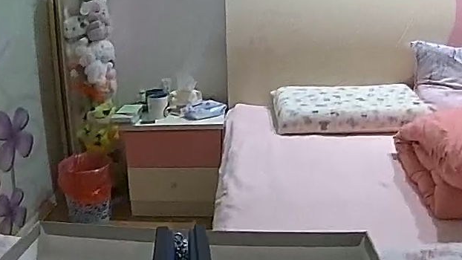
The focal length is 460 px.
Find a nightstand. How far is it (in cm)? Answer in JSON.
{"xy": [171, 156], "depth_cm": 201.9}
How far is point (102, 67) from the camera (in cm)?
212.3
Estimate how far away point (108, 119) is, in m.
2.132
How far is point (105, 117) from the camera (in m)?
2.133
